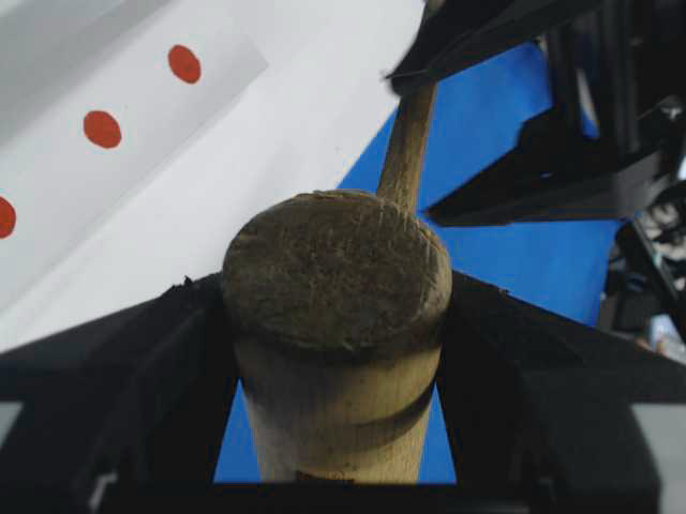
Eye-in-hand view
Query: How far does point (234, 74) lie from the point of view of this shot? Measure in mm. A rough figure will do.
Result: 379
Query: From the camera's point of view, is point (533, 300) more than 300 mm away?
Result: Yes
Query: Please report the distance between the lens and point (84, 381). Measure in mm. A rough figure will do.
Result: 92
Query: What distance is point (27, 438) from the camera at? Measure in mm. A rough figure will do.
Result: 90
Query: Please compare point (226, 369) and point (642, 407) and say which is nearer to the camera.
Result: point (642, 407)
